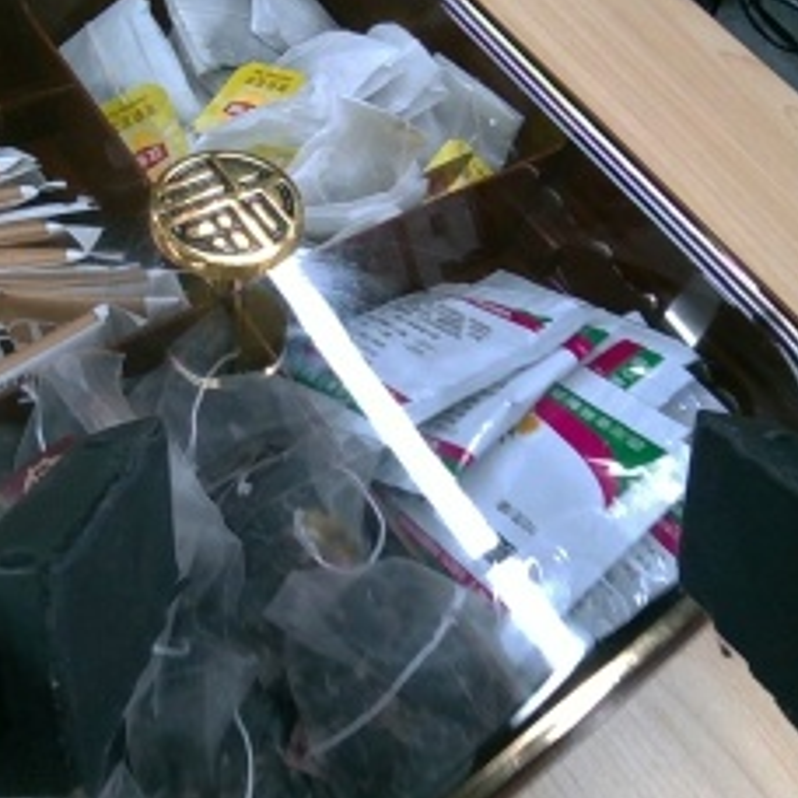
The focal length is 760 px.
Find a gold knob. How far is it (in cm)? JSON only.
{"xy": [225, 197], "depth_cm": 16.4}
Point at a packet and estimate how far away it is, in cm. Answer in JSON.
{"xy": [453, 334], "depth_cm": 21.6}
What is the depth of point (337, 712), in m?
0.151
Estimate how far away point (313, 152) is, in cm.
22.1
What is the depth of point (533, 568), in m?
0.179
